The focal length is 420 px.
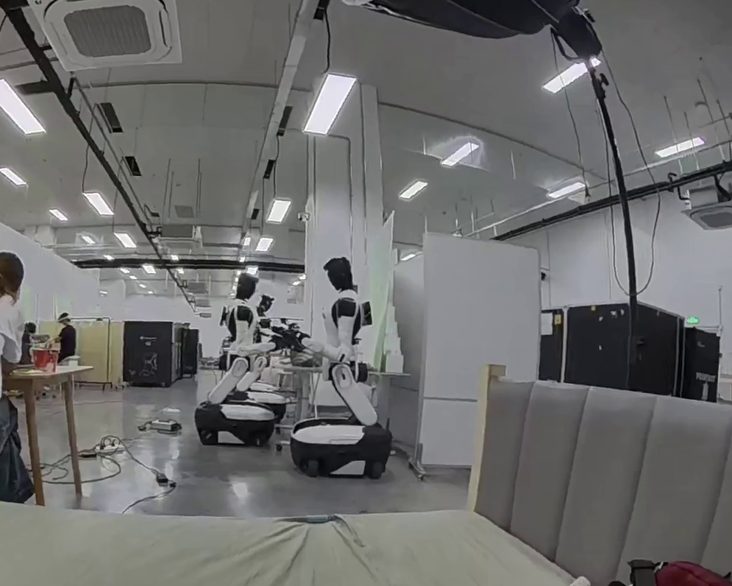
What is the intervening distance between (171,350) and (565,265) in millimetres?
7227

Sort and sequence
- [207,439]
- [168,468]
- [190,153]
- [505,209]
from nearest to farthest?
[168,468]
[207,439]
[190,153]
[505,209]

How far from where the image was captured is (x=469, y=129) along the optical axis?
7317mm

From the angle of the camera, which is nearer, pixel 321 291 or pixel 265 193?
pixel 321 291

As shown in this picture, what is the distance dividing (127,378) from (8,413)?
6.04 meters

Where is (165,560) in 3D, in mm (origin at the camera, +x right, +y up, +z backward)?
(-331, -456, -553)

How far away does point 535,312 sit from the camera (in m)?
3.20

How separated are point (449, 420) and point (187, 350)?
18.434 feet

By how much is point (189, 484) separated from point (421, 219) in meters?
6.36

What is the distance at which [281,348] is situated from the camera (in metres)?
3.28

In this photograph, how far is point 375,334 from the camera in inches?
139.10

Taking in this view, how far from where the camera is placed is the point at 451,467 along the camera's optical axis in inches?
117.66

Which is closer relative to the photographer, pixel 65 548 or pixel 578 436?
pixel 65 548

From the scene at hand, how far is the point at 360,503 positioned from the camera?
7.221ft

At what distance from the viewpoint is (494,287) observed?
3161 mm

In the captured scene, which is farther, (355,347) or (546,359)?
(546,359)

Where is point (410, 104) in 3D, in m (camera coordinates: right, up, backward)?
(0.852, 3.062, -6.567)

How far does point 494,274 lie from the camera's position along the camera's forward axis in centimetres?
317.2

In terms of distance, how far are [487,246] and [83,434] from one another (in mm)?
3804

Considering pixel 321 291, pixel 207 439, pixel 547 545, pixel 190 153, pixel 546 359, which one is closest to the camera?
pixel 547 545

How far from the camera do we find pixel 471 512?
0.99m

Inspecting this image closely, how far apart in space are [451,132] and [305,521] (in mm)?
7435

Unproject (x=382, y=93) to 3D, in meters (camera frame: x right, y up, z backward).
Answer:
(0.411, 3.127, -6.288)
